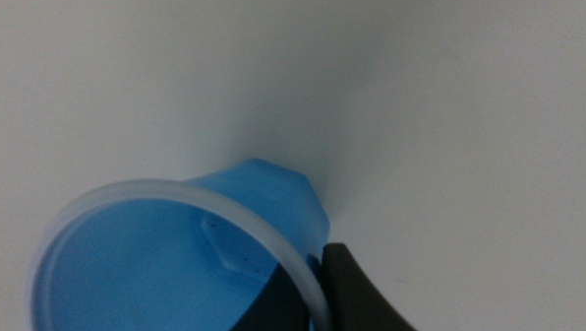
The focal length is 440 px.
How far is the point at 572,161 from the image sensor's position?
157mm

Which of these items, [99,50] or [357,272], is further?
[99,50]

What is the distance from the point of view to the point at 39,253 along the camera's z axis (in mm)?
177

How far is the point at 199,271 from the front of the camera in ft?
0.54

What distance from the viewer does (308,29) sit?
15.3 centimetres

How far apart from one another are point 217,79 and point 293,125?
1.26 inches

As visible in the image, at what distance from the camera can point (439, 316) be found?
0.17m

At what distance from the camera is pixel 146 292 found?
15.4 cm

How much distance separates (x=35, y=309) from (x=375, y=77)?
0.16 m

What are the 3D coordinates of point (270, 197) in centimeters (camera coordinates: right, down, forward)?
(-0.8, 1.2, 16.1)

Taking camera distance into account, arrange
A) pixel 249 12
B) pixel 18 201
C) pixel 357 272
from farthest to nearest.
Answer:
pixel 18 201 > pixel 249 12 > pixel 357 272

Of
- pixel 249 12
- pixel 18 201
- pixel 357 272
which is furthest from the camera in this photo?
pixel 18 201

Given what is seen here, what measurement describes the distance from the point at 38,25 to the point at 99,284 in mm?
95

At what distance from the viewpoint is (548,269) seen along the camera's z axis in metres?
0.17

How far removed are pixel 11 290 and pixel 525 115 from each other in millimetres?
211

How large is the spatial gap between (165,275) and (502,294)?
125 millimetres

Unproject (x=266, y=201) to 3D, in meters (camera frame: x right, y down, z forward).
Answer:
(-0.009, 0.013, 0.160)

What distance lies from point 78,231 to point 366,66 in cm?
11.9

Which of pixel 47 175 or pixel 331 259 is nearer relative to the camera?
pixel 331 259

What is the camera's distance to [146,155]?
16.8 centimetres

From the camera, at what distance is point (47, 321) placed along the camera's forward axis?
0.17m

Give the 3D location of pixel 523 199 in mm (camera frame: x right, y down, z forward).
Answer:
(82, 12, 161)

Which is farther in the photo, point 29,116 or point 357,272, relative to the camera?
point 29,116
